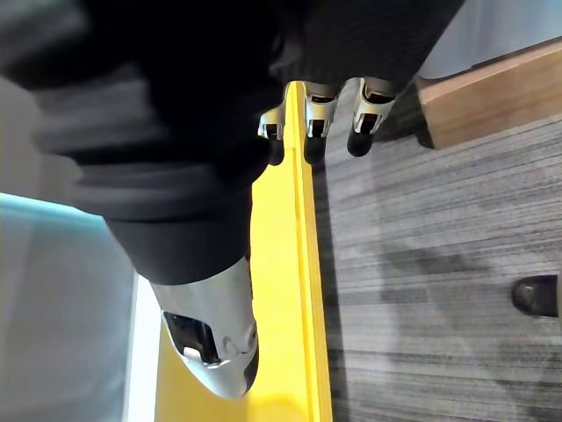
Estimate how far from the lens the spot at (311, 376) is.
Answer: 0.494 metres
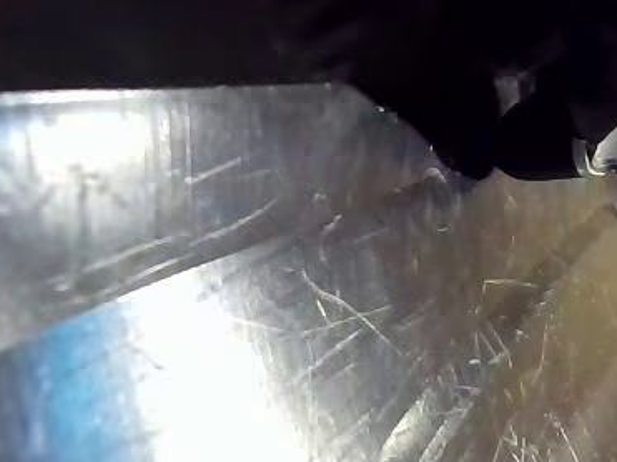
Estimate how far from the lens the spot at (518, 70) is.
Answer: 0.090 metres
